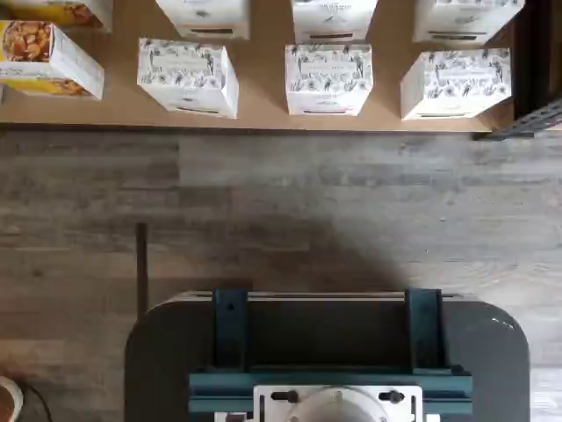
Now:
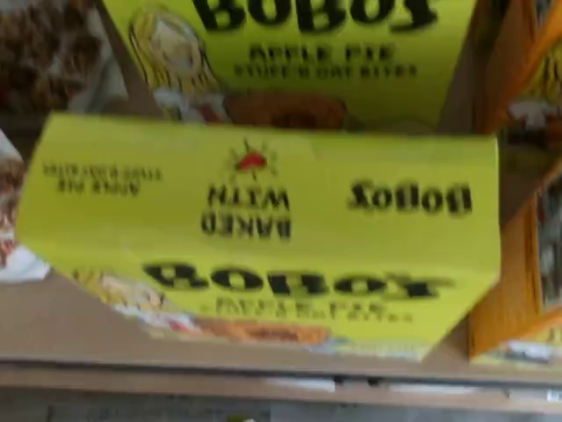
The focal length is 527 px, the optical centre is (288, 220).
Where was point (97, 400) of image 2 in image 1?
[5, 139]
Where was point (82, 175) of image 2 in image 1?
out of view
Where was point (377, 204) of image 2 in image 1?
out of view
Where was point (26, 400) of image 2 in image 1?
out of view
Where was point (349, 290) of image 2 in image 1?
out of view
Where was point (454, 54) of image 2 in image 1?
out of view
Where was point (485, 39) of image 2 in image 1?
out of view
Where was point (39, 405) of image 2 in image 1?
out of view
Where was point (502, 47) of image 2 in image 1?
out of view
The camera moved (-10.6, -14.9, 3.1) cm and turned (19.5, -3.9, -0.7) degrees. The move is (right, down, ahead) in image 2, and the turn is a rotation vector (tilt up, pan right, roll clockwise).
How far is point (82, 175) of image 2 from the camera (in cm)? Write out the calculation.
Same point in image 1: out of view, so can't triangulate
Depth ≈ 17.8 cm
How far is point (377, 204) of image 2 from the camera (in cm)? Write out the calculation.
Same point in image 1: out of view, so can't triangulate
Depth ≈ 16.5 cm
